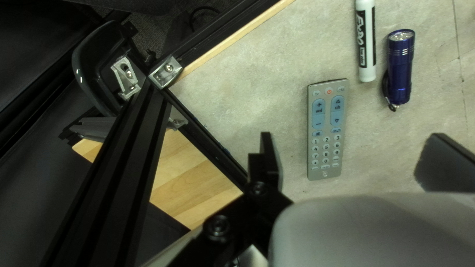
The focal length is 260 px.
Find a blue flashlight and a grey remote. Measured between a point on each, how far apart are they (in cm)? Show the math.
Blue flashlight: at (399, 69), depth ≈ 29.7 cm
Grey remote: at (327, 131), depth ≈ 33.7 cm
Difference in the image plane ≈ 9.6 cm
Depth difference = 33.7 - 29.7 = 4.0 cm
Total distance = √(difference in the image plane² + depth difference²) = √(9.6² + 4.0²) = 10.4 cm
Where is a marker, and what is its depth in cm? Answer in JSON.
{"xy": [366, 41], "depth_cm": 27.7}
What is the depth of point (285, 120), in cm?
35.0
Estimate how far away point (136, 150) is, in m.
0.20
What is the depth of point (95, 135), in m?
0.31
